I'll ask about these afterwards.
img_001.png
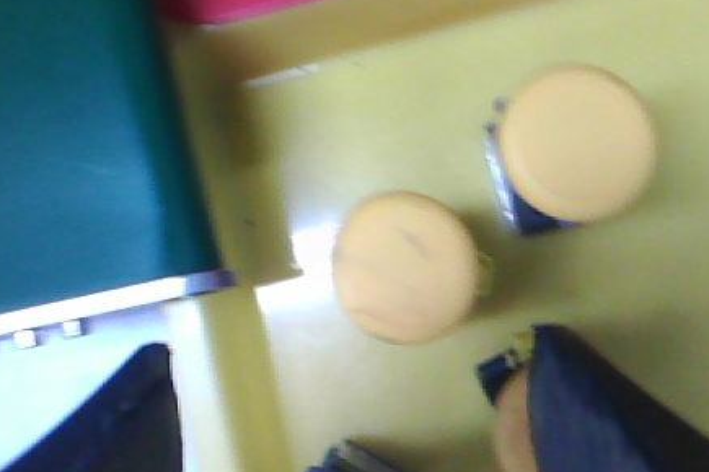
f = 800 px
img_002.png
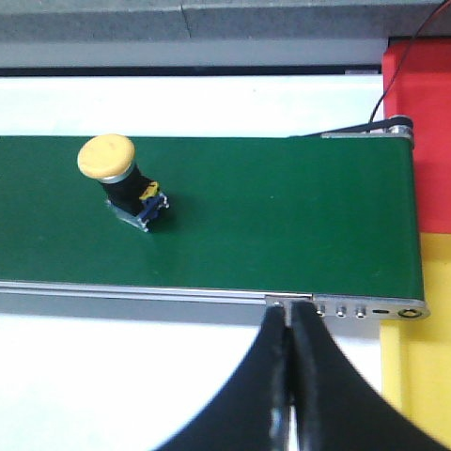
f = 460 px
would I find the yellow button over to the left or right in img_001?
right
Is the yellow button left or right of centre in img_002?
left
